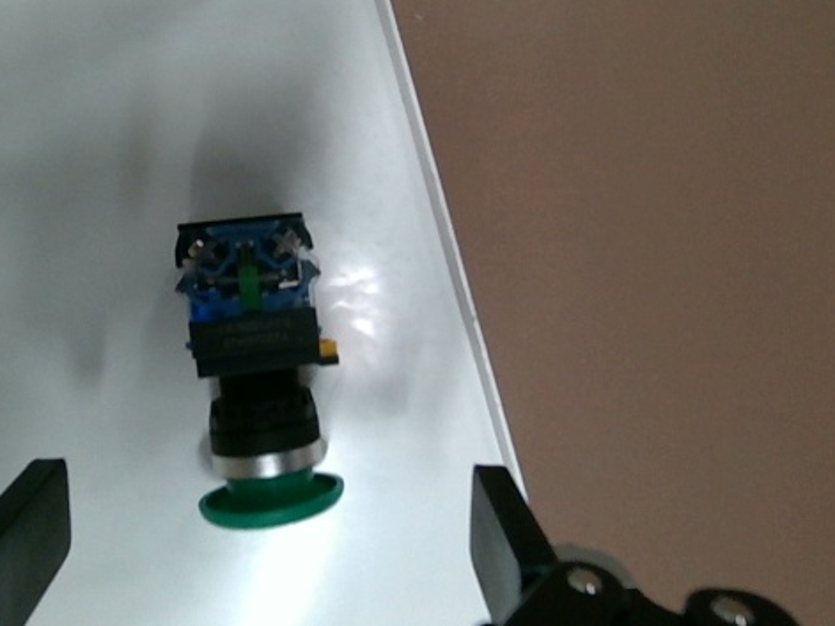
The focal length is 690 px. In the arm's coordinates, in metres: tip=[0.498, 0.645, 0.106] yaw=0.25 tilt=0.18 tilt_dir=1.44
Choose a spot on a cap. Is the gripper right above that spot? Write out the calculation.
Cap: at (272, 500)
Going straight down, the gripper lands at: (276, 460)
Gap right in the image ≈ -0.001 m
Gap up in the image ≈ -0.012 m
Image right, in the arm's axes = (cos(yaw), sin(yaw)) = (cos(0.25), sin(0.25)) = (0.969, 0.247)
Image up, in the arm's axes = (-sin(yaw), cos(yaw)) = (-0.247, 0.969)
Move = gap right × image right + gap up × image up = -0.001 × (0.969, 0.247) + (-0.012) × (-0.247, 0.969) = (0.002, -0.012) m
Goal = tip + move = (0.498, 0.645) + (0.002, -0.012) = (0.500, 0.633) m
Length of the move = √(0.002² + (-0.012)²) = 0.012 m
Lined up (within 0.02 m)? 0.012 < 0.02, so yes
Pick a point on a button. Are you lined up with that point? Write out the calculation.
Button: at (254, 353)
Going straight down, the gripper lands at: (276, 460)
Gap right in the image ≈ -0.005 m
Gap up in the image ≈ 0.027 m
Image right, in the arm's axes = (cos(yaw), sin(yaw)) = (cos(0.25), sin(0.25)) = (0.969, 0.247)
Image up, in the arm's axes = (-sin(yaw), cos(yaw)) = (-0.247, 0.969)
Move = gap right × image right + gap up × image up = -0.005 × (0.969, 0.247) + 0.027 × (-0.247, 0.969) = (-0.012, 0.025) m
Goal = tip + move = (0.498, 0.645) + (-0.012, 0.025) = (0.486, 0.670) m
Length of the move = √((-0.012)² + 0.025²) = 0.028 m
Lined up (within 0.02 m)? 0.028 ≥ 0.02, so no
